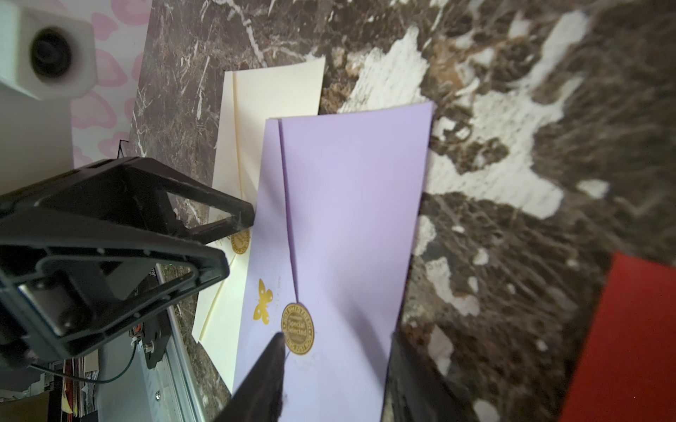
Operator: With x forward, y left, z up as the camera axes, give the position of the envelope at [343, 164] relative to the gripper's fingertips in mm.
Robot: (21, -4, 72)
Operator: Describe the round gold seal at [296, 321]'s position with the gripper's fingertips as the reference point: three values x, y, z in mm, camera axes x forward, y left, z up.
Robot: (38, 22, -7)
